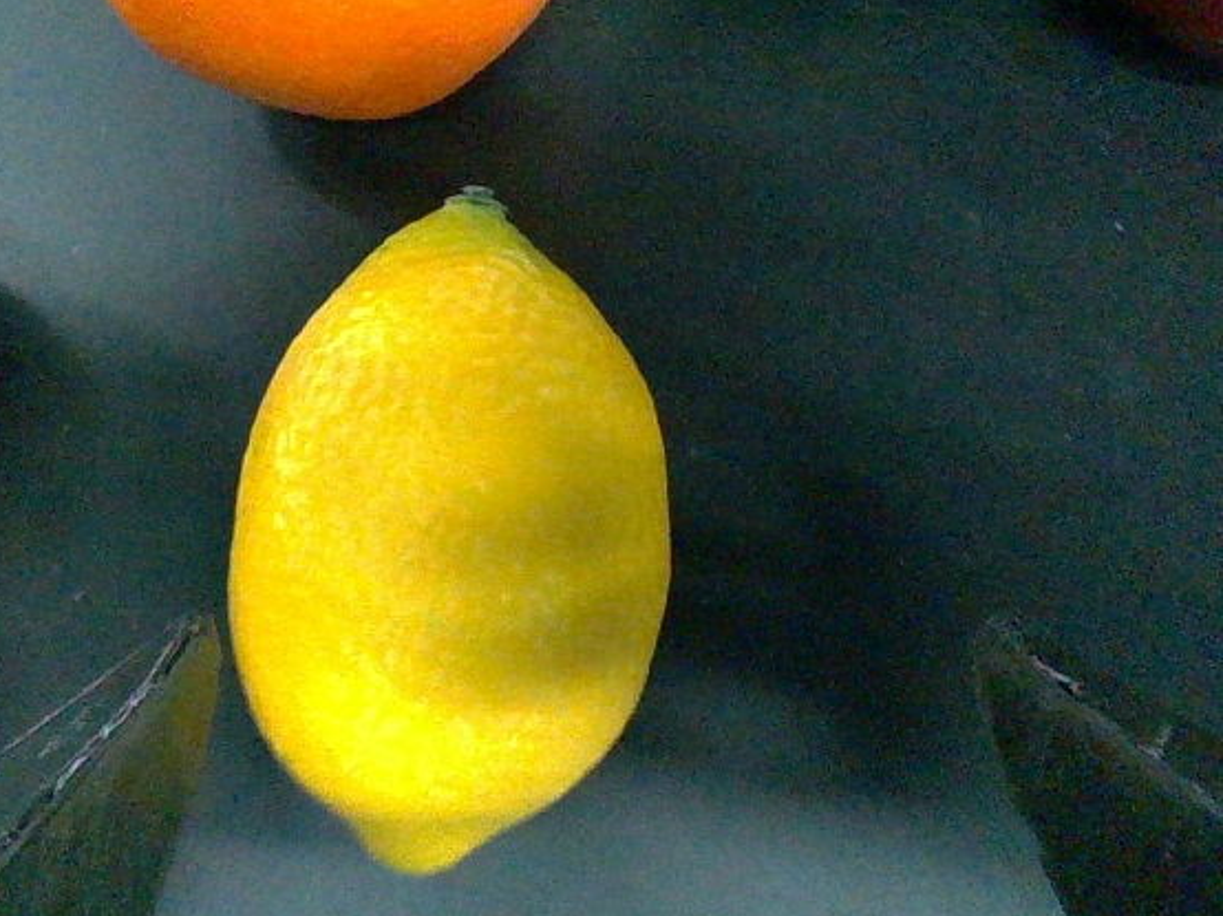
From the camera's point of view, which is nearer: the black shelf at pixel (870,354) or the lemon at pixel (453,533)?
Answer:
the lemon
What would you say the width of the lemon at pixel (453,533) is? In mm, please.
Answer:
70 millimeters
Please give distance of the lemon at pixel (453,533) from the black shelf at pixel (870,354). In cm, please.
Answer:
11.1 centimeters
